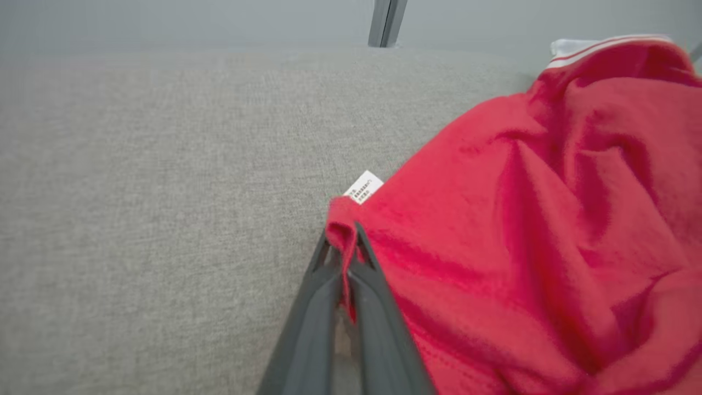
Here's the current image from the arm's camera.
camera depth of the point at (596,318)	100 mm
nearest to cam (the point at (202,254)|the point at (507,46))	the point at (202,254)
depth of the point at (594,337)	97 mm
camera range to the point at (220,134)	156 mm
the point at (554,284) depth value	114 mm
